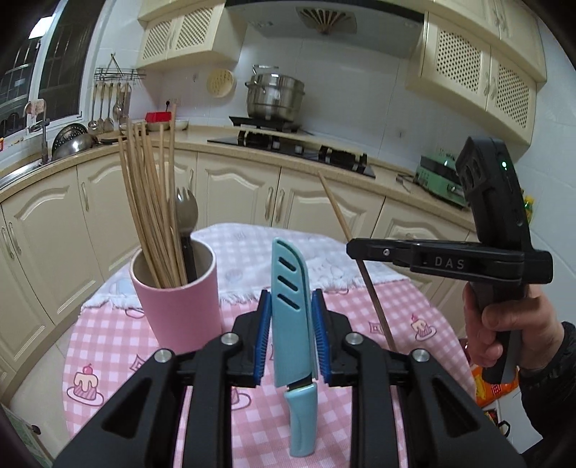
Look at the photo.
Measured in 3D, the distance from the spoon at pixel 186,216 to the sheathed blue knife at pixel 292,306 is 0.150 m.
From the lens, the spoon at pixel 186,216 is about 0.205 m away.
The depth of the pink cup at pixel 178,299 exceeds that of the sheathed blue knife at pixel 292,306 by 0.035 m.
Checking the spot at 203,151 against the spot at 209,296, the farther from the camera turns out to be the spot at 203,151.
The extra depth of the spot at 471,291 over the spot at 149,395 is 0.094 m.
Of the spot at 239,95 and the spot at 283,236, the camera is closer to the spot at 283,236.
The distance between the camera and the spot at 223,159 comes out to 0.865 m.
